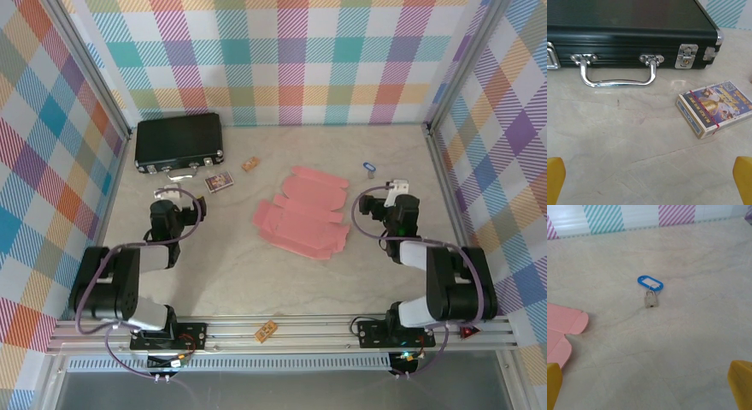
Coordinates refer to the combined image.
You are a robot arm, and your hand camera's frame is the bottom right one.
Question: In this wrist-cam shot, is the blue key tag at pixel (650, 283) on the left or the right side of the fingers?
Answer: right

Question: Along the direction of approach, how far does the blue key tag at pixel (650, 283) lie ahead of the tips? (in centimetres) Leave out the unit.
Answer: 19.1

